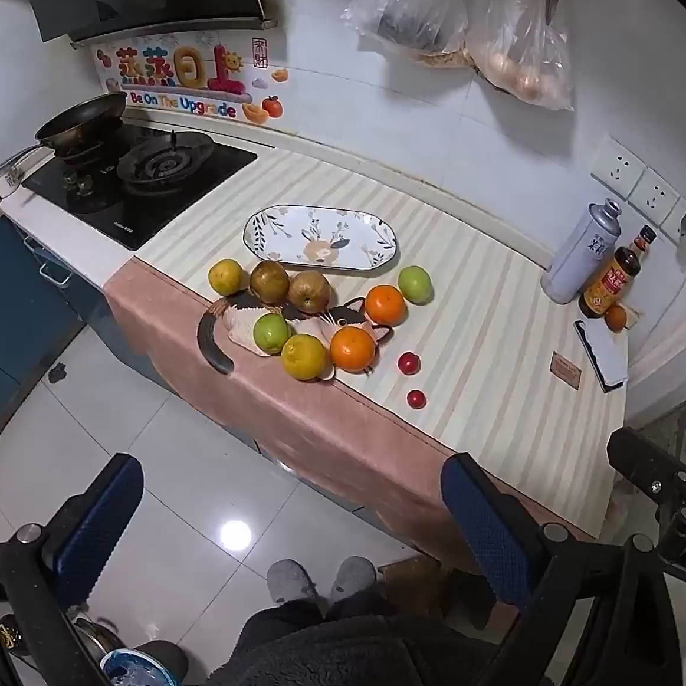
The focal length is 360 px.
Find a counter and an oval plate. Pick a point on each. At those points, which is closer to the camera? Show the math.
Counter: pixel (466, 315), depth ~ 57.9 cm
Oval plate: pixel (321, 238), depth ~ 65.6 cm
Compare the depths: 57.9 < 65.6
Closer: counter
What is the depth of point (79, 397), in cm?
135.0
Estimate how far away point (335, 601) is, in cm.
93.3
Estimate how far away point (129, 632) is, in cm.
90.5
